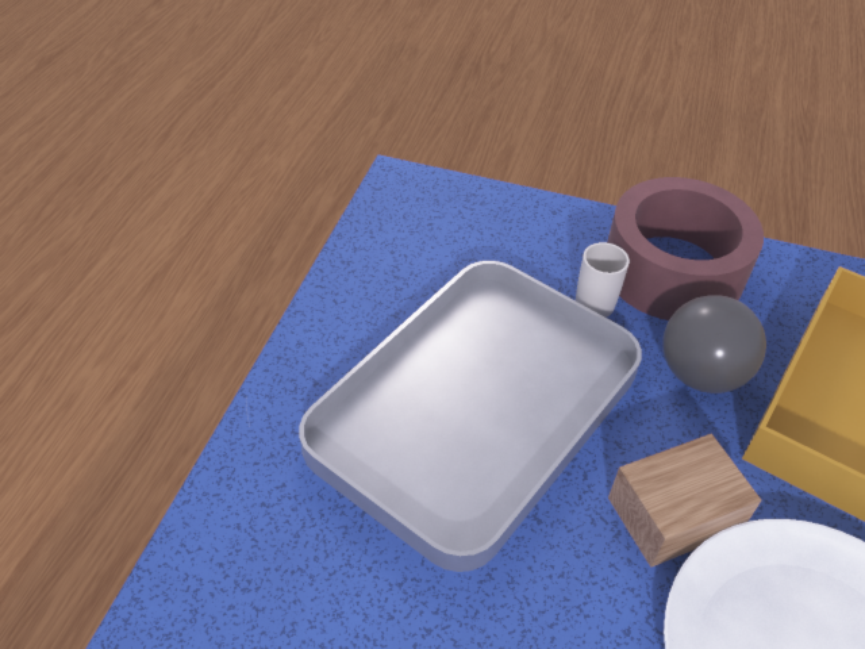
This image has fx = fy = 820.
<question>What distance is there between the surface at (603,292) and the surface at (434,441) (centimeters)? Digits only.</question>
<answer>16.0</answer>
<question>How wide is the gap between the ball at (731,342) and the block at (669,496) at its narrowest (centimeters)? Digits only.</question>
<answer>4.3</answer>
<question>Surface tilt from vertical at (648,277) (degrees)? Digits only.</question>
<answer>0</answer>
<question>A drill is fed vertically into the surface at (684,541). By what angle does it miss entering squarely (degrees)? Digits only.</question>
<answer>90</answer>
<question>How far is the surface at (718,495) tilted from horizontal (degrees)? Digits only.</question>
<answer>0</answer>
